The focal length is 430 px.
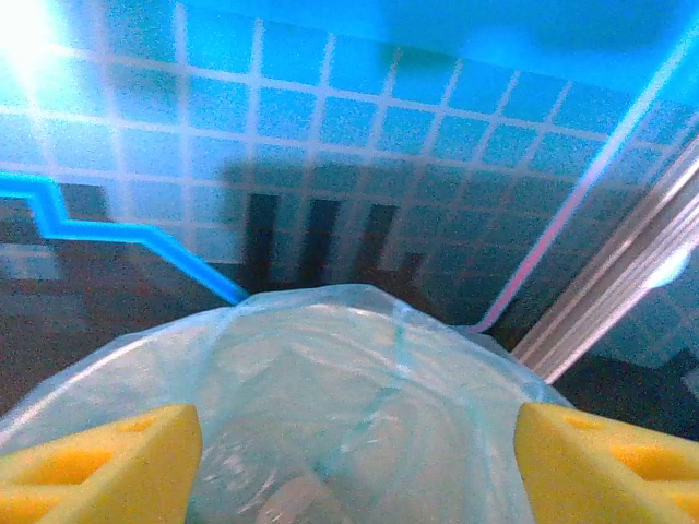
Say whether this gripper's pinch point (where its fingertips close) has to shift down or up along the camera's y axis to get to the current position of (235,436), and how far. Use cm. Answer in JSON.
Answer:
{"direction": "down", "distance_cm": 6.0}

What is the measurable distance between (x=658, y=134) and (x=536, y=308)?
19.3 centimetres

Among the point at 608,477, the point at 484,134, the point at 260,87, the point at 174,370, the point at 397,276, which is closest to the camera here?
the point at 608,477

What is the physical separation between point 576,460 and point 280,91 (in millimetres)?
226

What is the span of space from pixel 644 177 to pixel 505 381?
8.88 inches

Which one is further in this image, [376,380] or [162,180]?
[162,180]

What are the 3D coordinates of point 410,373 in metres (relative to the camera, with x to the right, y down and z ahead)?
(0.032, 0.058, 0.231)

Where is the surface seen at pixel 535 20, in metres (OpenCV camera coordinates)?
(0.101, -0.135, 0.231)

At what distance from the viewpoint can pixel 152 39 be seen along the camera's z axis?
210 mm

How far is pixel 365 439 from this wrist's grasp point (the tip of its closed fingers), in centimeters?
19.0

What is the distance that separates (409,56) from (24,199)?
0.246 meters

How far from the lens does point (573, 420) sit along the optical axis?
0.079 metres

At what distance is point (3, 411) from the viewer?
40.5 centimetres

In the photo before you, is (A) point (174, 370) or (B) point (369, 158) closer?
(A) point (174, 370)

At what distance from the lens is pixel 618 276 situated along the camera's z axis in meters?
0.366

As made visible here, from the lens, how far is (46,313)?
0.329 meters

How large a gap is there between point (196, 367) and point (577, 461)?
16.2 cm

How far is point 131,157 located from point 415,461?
0.253 metres

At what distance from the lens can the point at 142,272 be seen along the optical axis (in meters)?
0.316

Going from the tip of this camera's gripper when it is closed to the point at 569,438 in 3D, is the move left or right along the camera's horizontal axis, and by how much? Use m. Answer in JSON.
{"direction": "right", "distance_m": 0.036}

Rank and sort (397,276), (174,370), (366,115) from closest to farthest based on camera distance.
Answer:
(174,370) → (366,115) → (397,276)

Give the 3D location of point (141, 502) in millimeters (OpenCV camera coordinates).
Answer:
(-34, 39, 69)

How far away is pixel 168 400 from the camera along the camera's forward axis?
0.185 m

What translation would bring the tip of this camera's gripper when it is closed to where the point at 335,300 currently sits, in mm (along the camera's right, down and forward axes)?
(-9, -17, 127)

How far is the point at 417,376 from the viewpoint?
23.0 cm

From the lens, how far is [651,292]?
36.3 centimetres

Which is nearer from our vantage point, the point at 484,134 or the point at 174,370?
the point at 174,370
